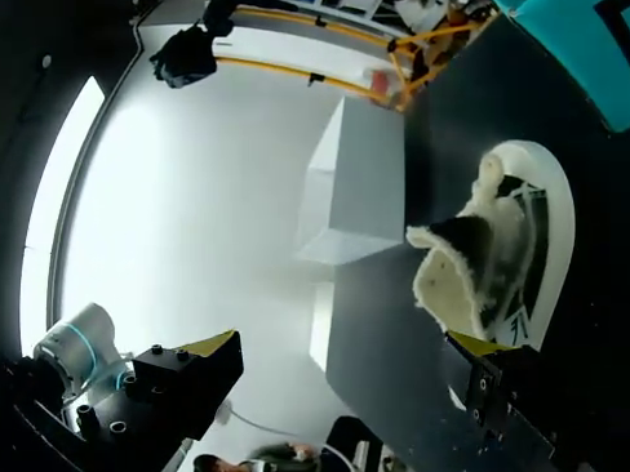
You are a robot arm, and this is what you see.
For the sneaker at (x=497, y=258) and the white box at (x=356, y=178), whose distance to the camera is larger? The white box is farther.
Find the distance between pixel (x=412, y=23) and the camera. I need it in feet. That's 5.6 feet.
Find the depth of pixel (x=209, y=272). I need it in feet. Depth: 5.1 feet.
Work out how far the sneaker at (x=497, y=258) is from pixel (x=346, y=19). I need it in feet. They're about 7.8 feet apart.
